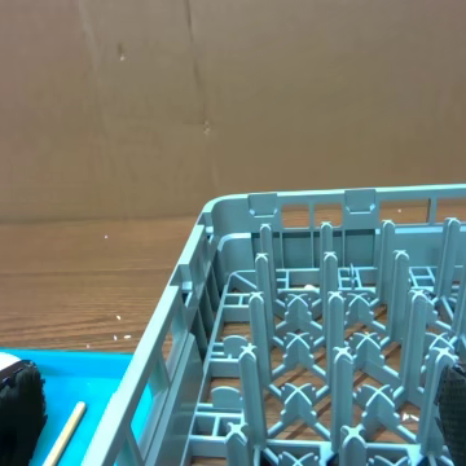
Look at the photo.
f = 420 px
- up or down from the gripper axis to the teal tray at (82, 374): down
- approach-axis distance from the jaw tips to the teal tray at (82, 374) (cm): 20.1
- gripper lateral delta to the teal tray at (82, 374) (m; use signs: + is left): +0.136
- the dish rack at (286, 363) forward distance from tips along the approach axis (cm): 18.3
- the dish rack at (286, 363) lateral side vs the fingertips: right
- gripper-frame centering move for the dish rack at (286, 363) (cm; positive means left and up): [-3.4, -15.8]
